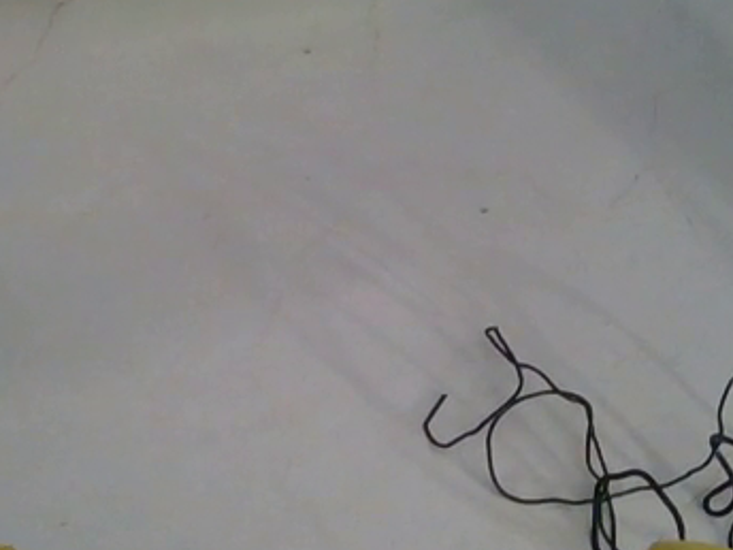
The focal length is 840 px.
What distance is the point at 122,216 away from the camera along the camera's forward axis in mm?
352

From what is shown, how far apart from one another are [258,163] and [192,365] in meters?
0.102

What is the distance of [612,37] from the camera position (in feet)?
1.594

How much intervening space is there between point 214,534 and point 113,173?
0.518 feet

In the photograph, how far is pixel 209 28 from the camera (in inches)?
15.95

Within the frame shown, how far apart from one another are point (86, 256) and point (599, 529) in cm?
24.3

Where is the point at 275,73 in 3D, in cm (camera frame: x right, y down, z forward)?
(-4.4, -9.8, 40.6)

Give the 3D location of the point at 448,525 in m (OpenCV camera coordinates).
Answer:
(0.033, 0.101, 0.340)

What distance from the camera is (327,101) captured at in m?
0.408

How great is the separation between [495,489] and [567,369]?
0.069 meters

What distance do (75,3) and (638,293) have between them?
0.304m

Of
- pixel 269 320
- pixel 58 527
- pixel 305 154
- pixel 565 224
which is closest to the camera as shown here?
pixel 58 527

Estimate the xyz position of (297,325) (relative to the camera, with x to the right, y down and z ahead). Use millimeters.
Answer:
(-30, 21, 356)

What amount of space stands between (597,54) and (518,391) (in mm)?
213

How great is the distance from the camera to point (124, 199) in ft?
1.167

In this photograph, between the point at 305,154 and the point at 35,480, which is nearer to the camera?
the point at 35,480

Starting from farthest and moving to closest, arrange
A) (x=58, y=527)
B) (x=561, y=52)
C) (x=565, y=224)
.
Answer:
(x=561, y=52), (x=565, y=224), (x=58, y=527)

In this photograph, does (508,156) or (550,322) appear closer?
(550,322)

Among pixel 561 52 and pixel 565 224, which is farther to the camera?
pixel 561 52

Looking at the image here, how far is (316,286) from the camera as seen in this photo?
366mm

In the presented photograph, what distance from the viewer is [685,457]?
386mm

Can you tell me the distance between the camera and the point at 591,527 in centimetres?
35.8

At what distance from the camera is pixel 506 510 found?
0.350m
